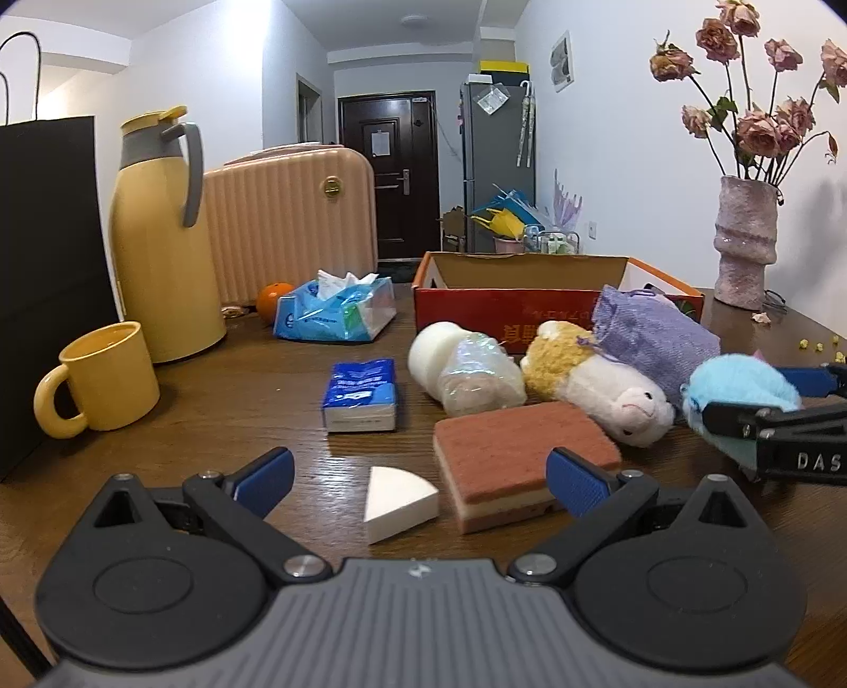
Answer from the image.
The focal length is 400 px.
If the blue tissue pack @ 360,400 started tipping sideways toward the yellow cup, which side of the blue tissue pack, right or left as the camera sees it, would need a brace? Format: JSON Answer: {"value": "left"}
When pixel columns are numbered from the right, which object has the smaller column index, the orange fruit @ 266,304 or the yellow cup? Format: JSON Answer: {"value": "the orange fruit"}
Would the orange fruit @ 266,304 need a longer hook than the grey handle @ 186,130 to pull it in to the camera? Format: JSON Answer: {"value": "yes"}
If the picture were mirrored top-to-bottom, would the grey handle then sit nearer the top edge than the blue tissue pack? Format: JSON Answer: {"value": "no"}
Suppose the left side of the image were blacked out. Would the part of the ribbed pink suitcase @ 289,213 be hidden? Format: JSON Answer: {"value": "yes"}
